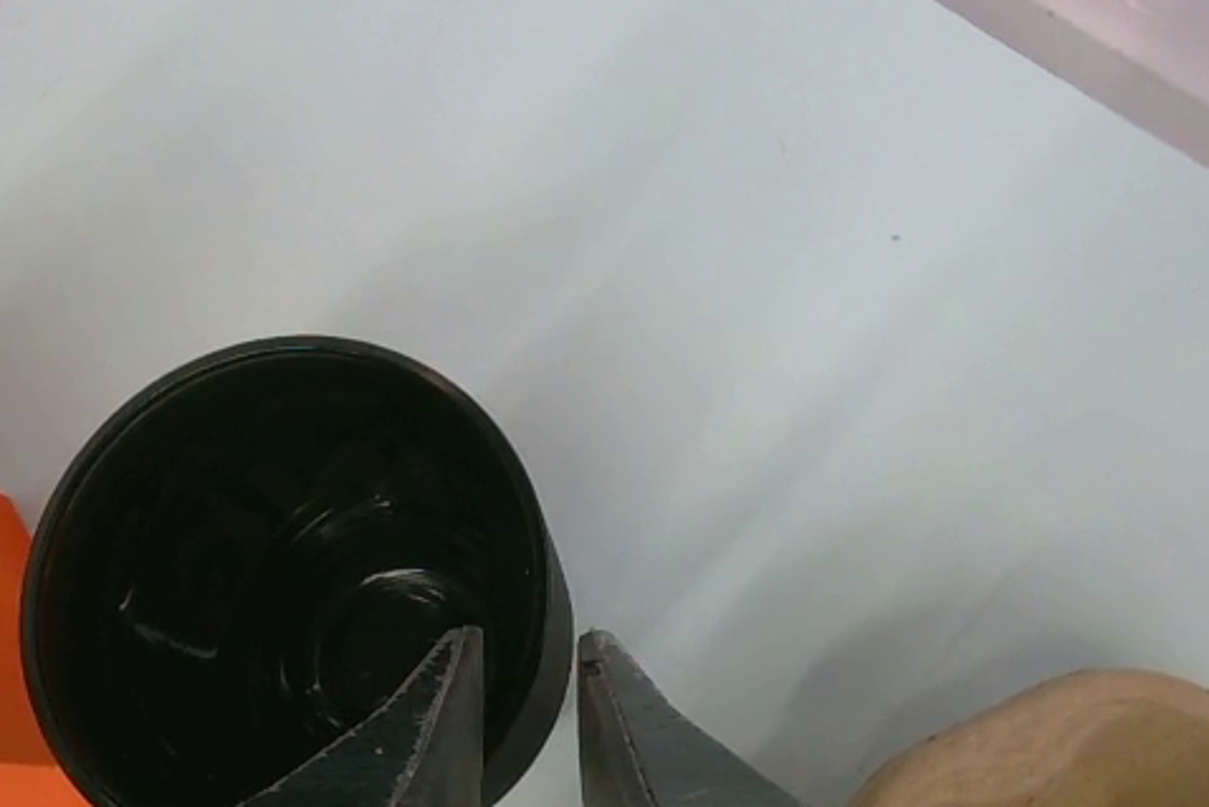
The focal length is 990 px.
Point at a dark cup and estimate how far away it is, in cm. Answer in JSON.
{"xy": [261, 545], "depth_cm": 21.8}
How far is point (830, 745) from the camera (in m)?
0.282
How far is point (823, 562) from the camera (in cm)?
29.5
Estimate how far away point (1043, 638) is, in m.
0.283
